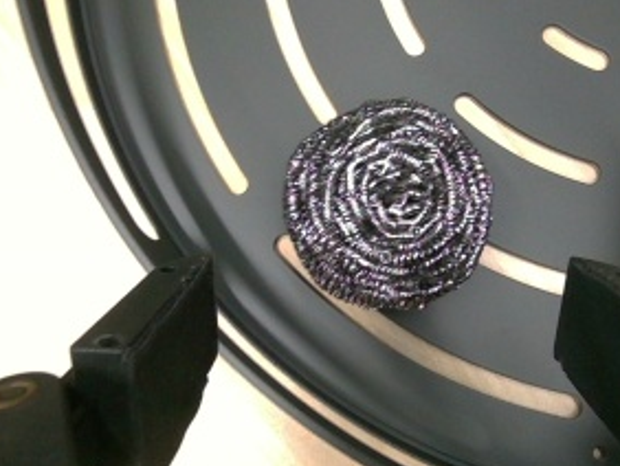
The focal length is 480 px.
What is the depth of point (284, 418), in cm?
16.7
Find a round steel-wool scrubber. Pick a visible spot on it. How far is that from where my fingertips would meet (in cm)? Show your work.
Where the fingertips would meet: pixel (377, 273), depth ≈ 11.2 cm
Round steel-wool scrubber: pixel (388, 203), depth ≈ 13.1 cm
Ahead = object depth - fingertip depth = 13.1 - 11.2 = 1.9 cm
Right of the fingertips ≈ 0.4 cm
Down from the fingertips ≈ -1.8 cm
Straight-line distance = √(ahead² + right² + down²) = √(1.9² + 0.4² + (-1.8)²) = 2.6 cm
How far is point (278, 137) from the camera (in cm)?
17.3
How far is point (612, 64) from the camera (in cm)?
17.1
